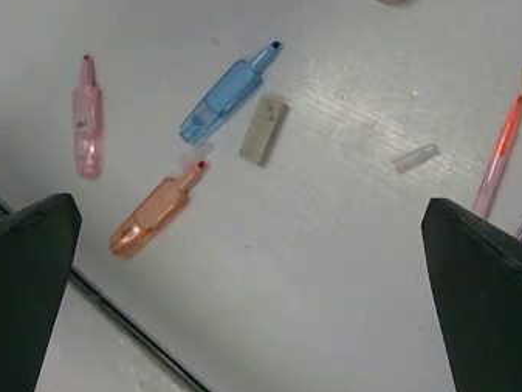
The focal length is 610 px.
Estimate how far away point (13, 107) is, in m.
0.610
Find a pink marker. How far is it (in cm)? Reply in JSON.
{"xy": [87, 116], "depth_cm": 55.7}
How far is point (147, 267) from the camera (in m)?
0.518
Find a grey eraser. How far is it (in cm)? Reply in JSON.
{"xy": [264, 130], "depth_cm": 48.6}
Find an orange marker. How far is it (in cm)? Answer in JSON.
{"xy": [152, 211], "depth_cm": 51.3}
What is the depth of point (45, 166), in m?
0.580
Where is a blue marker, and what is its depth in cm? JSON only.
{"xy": [226, 92], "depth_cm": 50.3}
